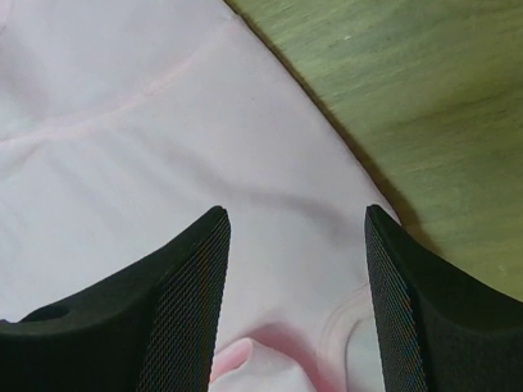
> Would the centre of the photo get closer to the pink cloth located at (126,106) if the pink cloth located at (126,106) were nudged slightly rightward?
Yes
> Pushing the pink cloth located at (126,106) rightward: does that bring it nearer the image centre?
Yes
